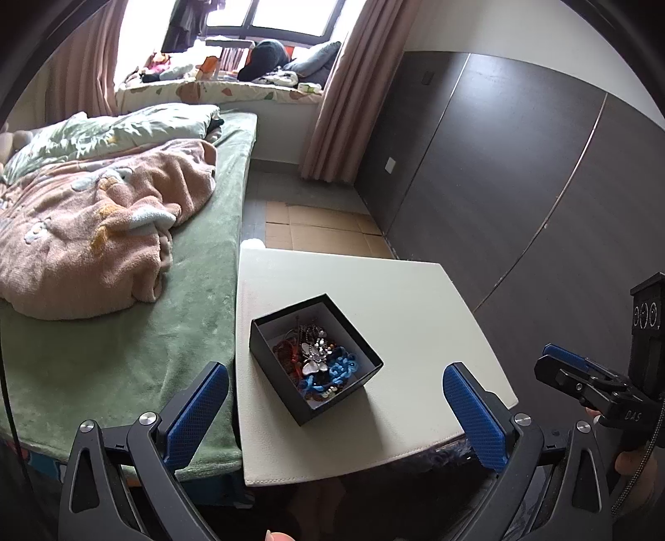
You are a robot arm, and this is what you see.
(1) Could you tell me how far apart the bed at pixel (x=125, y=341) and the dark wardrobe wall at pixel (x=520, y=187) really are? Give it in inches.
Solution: 41.2 inches.
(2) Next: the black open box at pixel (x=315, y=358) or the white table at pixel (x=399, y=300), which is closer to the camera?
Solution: The black open box.
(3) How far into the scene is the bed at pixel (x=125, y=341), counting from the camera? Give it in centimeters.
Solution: 23.6 centimeters.
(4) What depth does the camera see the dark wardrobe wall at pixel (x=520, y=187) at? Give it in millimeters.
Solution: 634 millimeters.
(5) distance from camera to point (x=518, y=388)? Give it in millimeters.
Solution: 618 millimeters.
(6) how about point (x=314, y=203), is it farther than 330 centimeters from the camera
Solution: No.
